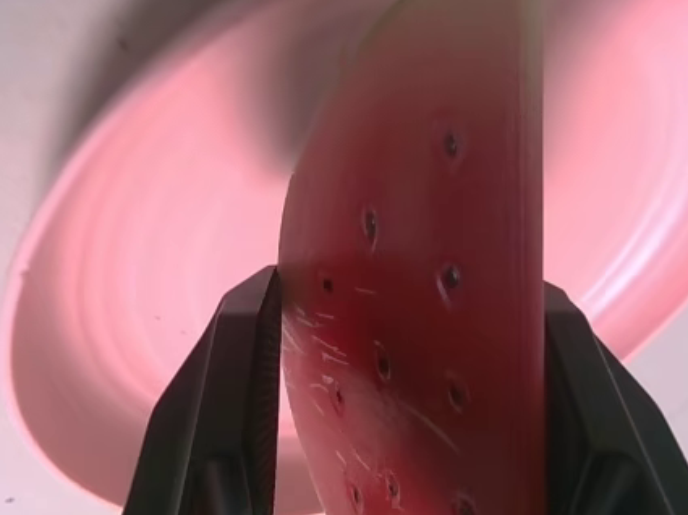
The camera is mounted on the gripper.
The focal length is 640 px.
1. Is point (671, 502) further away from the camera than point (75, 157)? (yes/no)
No
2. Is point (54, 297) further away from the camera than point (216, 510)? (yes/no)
Yes
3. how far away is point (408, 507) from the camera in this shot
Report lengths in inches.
4.4
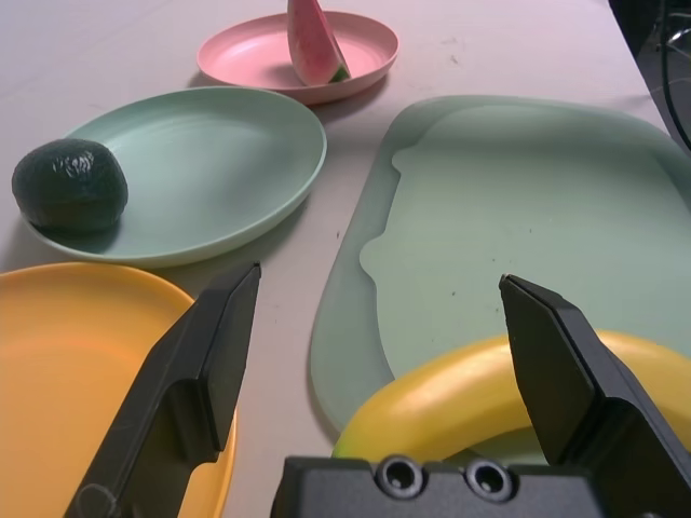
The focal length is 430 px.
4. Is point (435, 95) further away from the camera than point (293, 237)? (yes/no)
Yes
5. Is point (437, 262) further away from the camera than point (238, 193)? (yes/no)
No
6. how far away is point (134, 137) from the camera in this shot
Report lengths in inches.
13.1
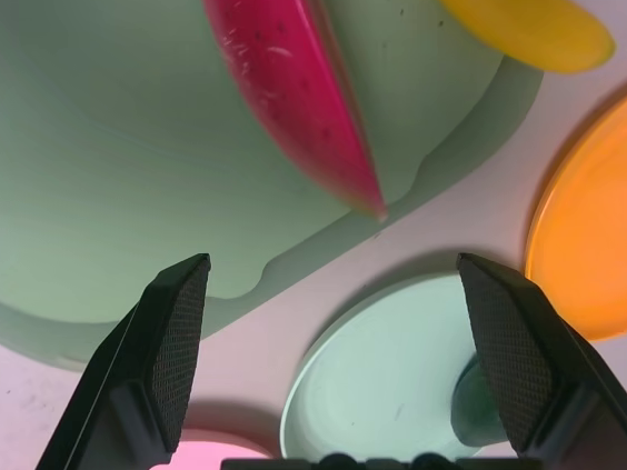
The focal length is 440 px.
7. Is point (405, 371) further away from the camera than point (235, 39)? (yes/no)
Yes
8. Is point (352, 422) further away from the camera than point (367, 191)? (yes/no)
Yes
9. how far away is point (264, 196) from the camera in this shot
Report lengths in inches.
8.7
